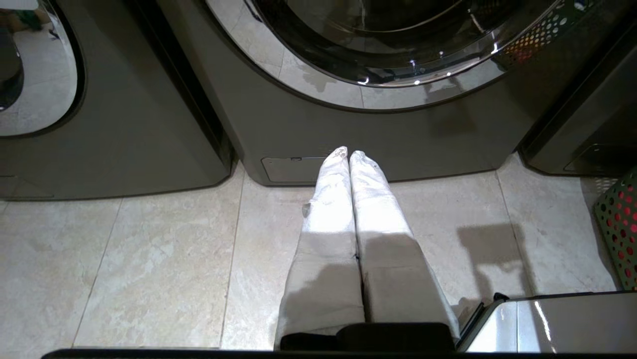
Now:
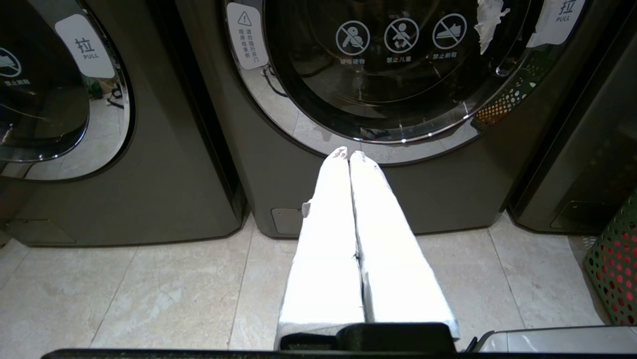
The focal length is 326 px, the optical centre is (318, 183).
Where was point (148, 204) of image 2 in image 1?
[124, 157]
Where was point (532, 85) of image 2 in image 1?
[579, 7]
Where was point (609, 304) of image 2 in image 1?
[615, 251]
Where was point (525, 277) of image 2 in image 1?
[531, 223]
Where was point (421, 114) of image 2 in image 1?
[436, 49]
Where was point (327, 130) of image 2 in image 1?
[322, 72]
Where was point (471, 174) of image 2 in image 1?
[486, 117]
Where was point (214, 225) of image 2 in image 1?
[201, 175]
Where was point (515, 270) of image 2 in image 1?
[521, 216]
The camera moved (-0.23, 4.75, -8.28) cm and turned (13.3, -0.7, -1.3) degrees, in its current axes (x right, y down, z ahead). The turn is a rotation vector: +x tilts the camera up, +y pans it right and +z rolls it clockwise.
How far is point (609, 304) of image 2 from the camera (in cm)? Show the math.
Same point in image 1: (615, 251)
Lens distortion: small
Corrected for the turn = (615, 251) rotated by (-13.3, 0.7, 1.3) degrees = (645, 345)
Shift in y = 345 − 304 = 41 px
Pixels from centre = 345 − 183 = 162 px
Depth = (focal length × move down − pixels from centre × move ahead) ÷ shift = (326 × 4.75 − 162 × (-8.28)) ÷ 41 = (1548.5 − (-1341.36)) ÷ 41 = 2889.86 ÷ 41 = 70.5 cm
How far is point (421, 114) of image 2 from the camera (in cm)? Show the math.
Same point in image 1: (436, 49)
Lens distortion: small
Corrected for the turn = (436, 49) rotated by (-13.3, 0.7, 1.3) degrees = (435, 133)
Shift in y = 133 − 114 = 19 px
Pixels from centre = 133 − 183 = -50 px
Depth = (focal length × move down − pixels from centre × move ahead) ÷ shift = (326 × 4.75 − (-50) × (-8.28)) ÷ 19 = (1548.5 − 414) ÷ 19 = 1134.5 ÷ 19 = 59.7 cm
